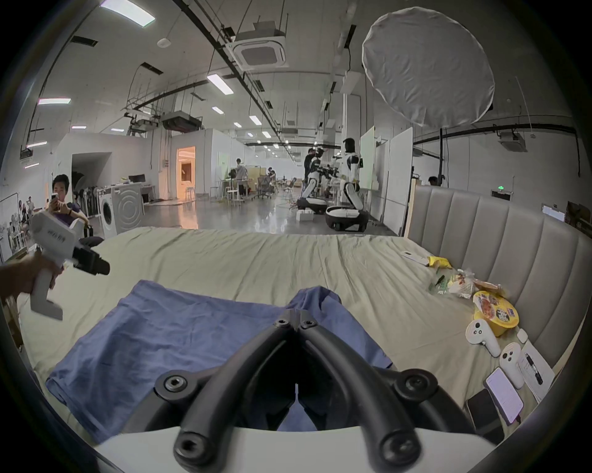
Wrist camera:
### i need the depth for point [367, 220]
8.9 feet

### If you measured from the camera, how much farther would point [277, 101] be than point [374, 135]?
9.1 feet

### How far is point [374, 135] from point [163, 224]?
16.0 feet

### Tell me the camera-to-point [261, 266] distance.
2.0 feet

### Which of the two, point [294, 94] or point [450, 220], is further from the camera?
point [294, 94]

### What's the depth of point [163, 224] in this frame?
10.1 feet

